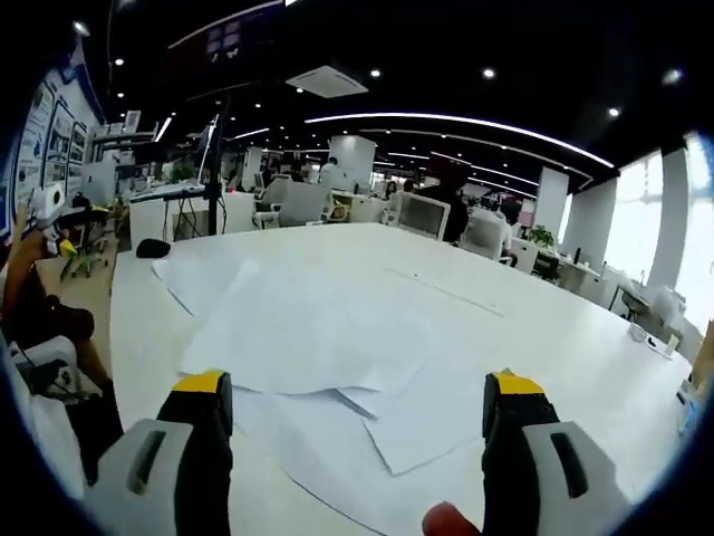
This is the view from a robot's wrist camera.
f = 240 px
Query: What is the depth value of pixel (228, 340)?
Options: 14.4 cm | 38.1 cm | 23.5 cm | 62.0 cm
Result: 23.5 cm
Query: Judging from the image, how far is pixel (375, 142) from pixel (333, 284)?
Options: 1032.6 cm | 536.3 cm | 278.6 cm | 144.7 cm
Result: 536.3 cm
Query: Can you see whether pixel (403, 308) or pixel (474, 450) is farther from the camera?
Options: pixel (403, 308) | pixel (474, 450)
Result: pixel (403, 308)
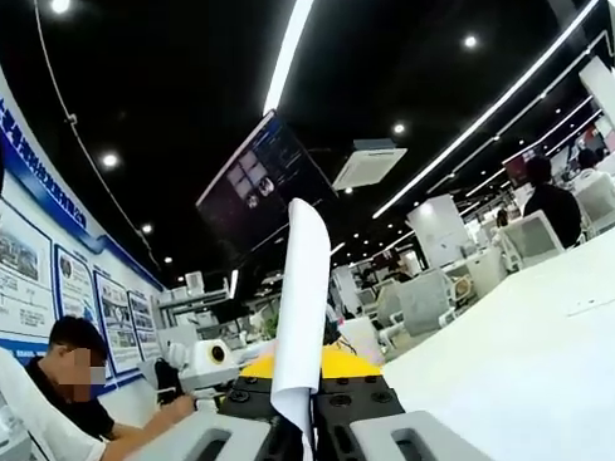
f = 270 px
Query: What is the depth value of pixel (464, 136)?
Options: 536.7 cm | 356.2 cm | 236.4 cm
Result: 356.2 cm
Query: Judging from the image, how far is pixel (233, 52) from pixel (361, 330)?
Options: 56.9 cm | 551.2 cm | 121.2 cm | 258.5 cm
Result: 258.5 cm
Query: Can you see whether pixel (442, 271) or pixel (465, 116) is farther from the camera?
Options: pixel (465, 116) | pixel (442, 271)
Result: pixel (465, 116)
